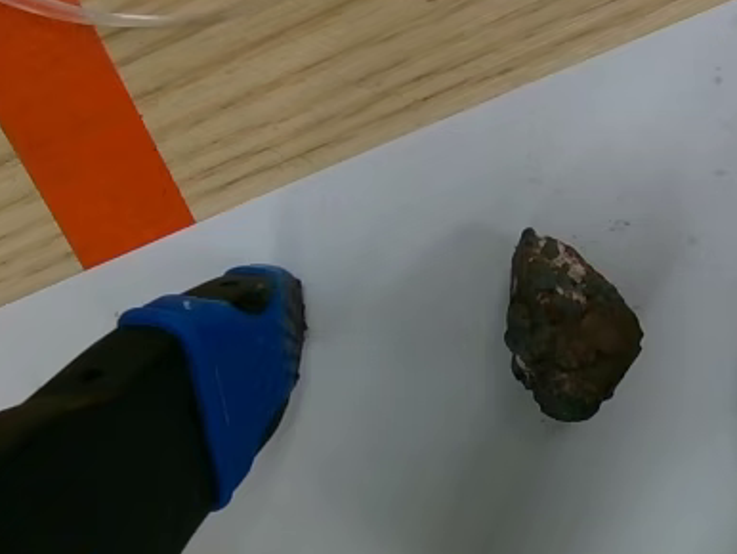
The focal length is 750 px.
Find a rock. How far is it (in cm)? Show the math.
Pixel: (573, 331)
Edges: (510, 280), (615, 386)
Size in pixels = sqrt((615 - 510)^2 + (386 - 280)^2) = 149 px
Actual size ≈ 2.0 cm
Distance from the camera = focal length * actual size / size in pixels = 750 * 2.0 / 149 = 10.1 cm
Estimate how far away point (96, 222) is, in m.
0.11
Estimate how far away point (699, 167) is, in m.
0.11
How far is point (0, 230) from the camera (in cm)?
11.5
